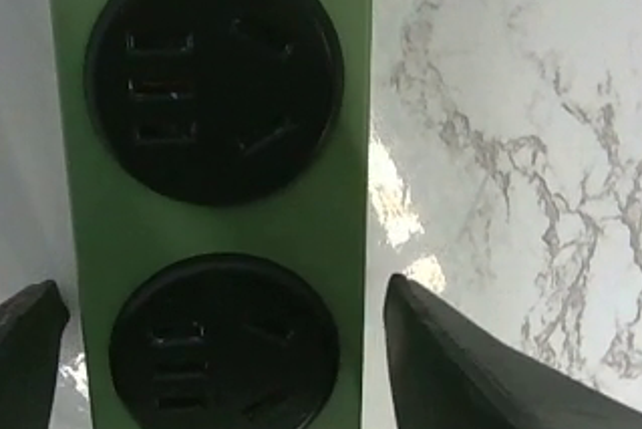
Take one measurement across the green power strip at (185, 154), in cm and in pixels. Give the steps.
Physical size ≈ 4.5 cm
Edge pixels: (67, 154), (365, 154)
Size in the image = 365 - 67 = 298 px
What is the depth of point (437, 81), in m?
0.151
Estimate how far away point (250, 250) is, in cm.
12.3
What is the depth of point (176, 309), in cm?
12.3
